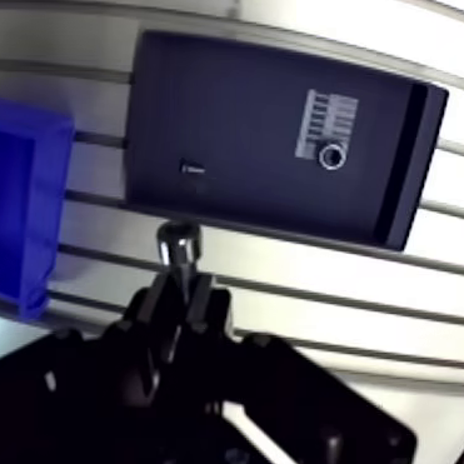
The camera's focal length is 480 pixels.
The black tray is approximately 130 mm in width.
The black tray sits 327 mm from the camera.
